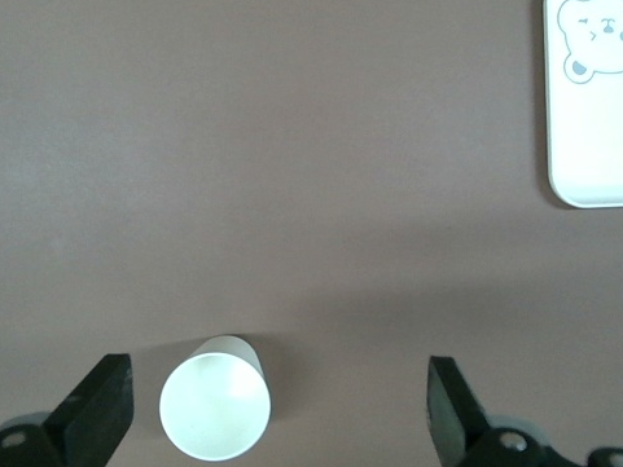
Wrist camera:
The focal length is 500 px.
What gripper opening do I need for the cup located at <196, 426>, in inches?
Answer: about 2.9 inches
